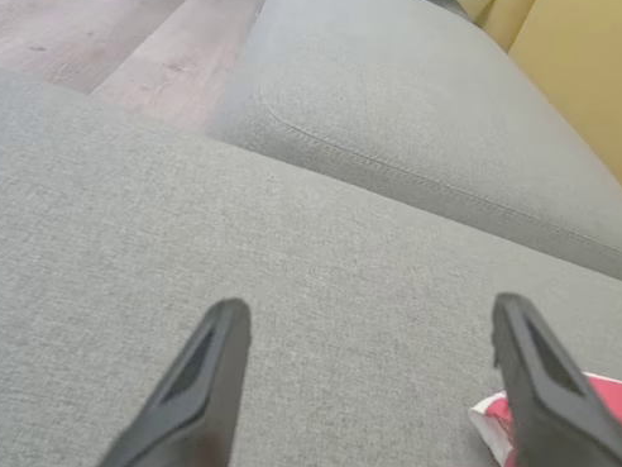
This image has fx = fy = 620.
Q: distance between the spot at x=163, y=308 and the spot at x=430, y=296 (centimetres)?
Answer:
About 14.8 cm.
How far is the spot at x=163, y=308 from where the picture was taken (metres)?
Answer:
About 0.266 m.
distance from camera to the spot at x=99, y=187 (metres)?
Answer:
About 0.331 m.
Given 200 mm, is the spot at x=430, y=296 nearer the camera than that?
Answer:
Nope.
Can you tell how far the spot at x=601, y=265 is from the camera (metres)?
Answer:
About 0.671 m.
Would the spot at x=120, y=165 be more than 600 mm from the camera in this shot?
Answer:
Nope.
